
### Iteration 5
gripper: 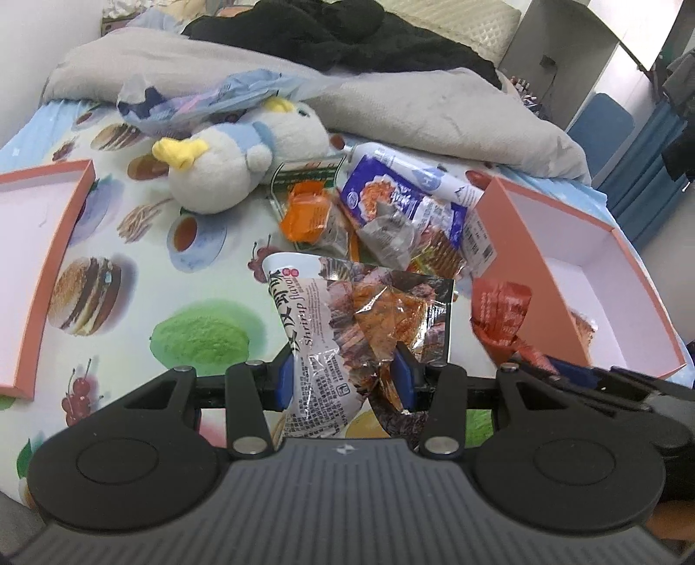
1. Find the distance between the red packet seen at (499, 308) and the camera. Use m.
0.250
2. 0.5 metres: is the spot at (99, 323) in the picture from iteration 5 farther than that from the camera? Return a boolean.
false
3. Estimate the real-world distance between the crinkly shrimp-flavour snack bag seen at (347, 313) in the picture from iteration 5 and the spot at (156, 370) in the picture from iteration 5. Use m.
0.193

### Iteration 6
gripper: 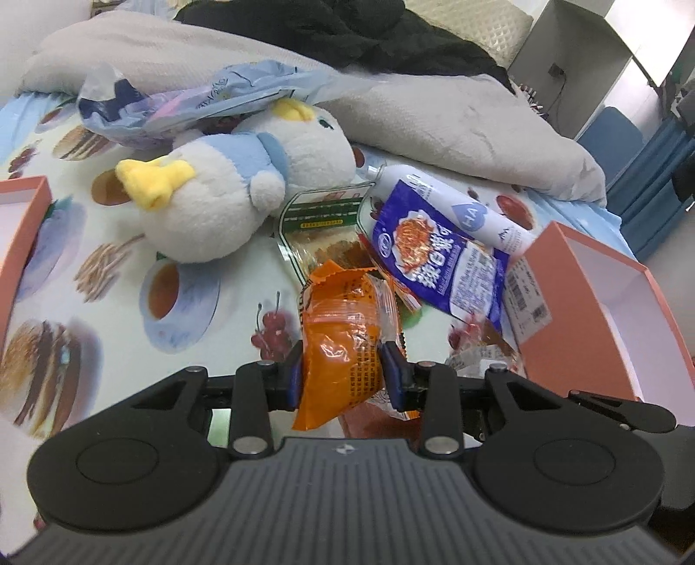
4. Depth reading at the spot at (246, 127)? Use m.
0.268
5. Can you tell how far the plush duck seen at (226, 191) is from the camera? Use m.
0.210
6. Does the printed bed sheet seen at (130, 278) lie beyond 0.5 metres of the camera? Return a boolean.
false
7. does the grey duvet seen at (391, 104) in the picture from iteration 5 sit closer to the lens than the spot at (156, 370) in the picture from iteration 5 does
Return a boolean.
false
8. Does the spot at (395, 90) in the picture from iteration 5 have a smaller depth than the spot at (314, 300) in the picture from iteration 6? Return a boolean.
false
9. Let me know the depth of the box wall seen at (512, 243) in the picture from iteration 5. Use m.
0.345
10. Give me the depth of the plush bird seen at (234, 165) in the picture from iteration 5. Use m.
0.309
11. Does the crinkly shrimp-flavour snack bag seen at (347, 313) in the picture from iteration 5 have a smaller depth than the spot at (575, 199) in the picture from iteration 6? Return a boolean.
true
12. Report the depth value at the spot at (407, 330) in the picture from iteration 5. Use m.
0.174
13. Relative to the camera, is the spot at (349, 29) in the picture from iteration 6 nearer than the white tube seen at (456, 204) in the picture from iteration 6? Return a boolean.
false
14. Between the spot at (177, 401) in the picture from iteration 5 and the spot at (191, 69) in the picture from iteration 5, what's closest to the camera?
spot at (177, 401) in the picture from iteration 5
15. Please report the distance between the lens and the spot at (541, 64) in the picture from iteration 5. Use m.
1.570
